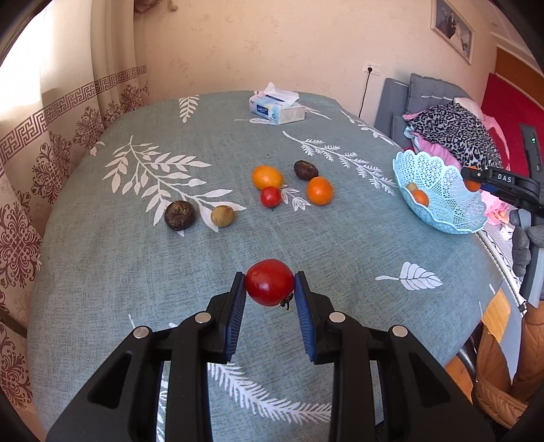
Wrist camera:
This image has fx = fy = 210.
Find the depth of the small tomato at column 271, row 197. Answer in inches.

About 10.7 in

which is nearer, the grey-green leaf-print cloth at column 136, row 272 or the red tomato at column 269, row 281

The red tomato

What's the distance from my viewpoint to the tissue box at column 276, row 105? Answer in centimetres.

About 44.6 cm

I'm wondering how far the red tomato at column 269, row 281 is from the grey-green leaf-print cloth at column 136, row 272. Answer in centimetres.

About 17.3 cm

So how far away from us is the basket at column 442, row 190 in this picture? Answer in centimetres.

About 32.9 cm

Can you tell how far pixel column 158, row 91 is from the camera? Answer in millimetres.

About 915 mm

